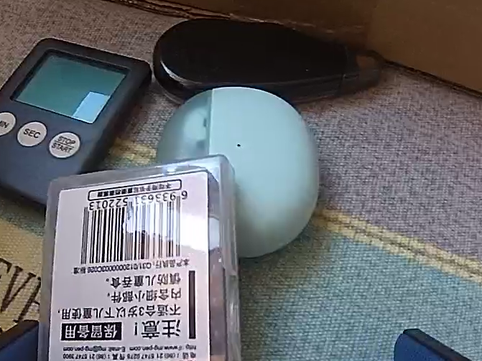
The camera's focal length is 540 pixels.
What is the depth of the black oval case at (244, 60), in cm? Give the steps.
Physical size ≈ 8.7 cm
Edges: (152, 56), (382, 67)
Size in the image = √((382 - 152)² + (67 - 56)²) = 230 px
Depth = focal length × physical size / size in the image = 540 × 8.7 / 230 = 20.4 cm
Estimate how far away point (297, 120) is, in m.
0.168
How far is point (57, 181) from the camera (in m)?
0.148
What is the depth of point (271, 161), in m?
0.157
